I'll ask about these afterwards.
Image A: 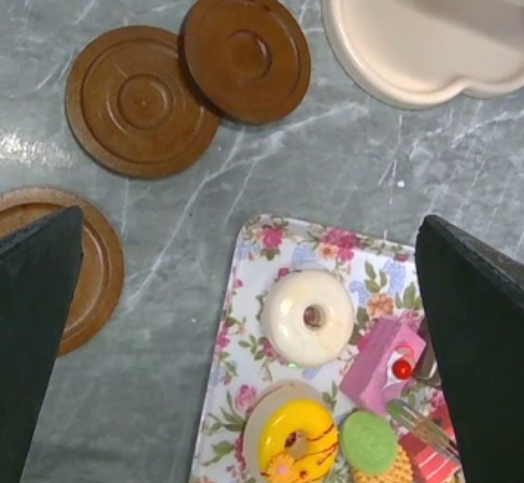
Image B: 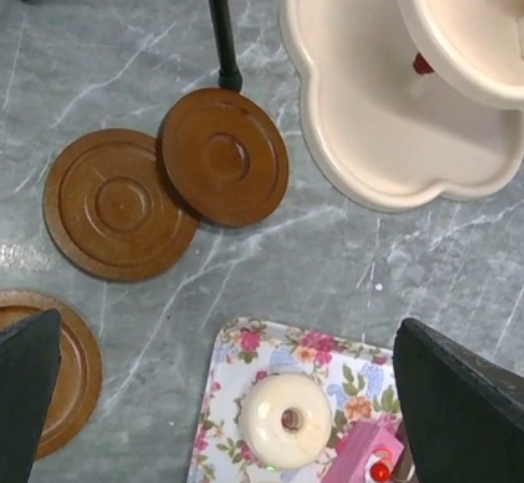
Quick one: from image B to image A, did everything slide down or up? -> Up.
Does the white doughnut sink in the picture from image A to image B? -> Yes.
